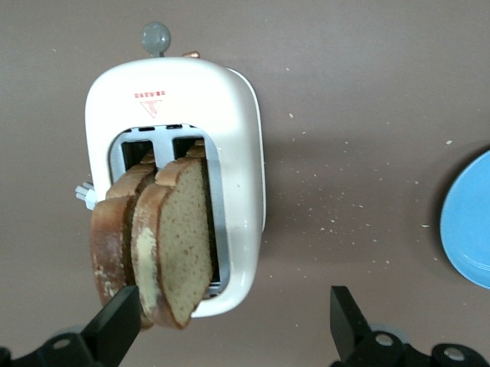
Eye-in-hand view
**Question:** What is the lateral distance, with direction, from the gripper tips to the bread slice located at [171, 258]?
[A] left: 4.3 cm
[B] right: 4.3 cm
**Answer:** A

**Question:** What is the lateral distance, with direction, from the gripper tips to the blue plate located at [481, 214]?
[A] left: 29.3 cm
[B] right: 29.3 cm
**Answer:** B

**Question:** What is the lateral distance, with direction, from the gripper tips to the toaster located at [159, 103]?
[A] right: 6.1 cm
[B] left: 6.1 cm
**Answer:** B

**Question:** Along the approach direction, how far is the blue plate located at [481, 214] past the fingertips?
[A] 115.5 cm
[B] 52.6 cm
[C] 24.0 cm
[D] 253.6 cm
**Answer:** C

**Question:** How far ahead of the fingertips, in the direction they point, is the toaster located at [159, 103]?
[A] 8.3 cm
[B] 5.4 cm
[C] 12.9 cm
[D] 20.1 cm
**Answer:** A

**Question:** How much up-down offset separates the bread slice located at [171, 258] from the TCP's approach line in the tool frame?
**Answer:** up: 0.4 cm

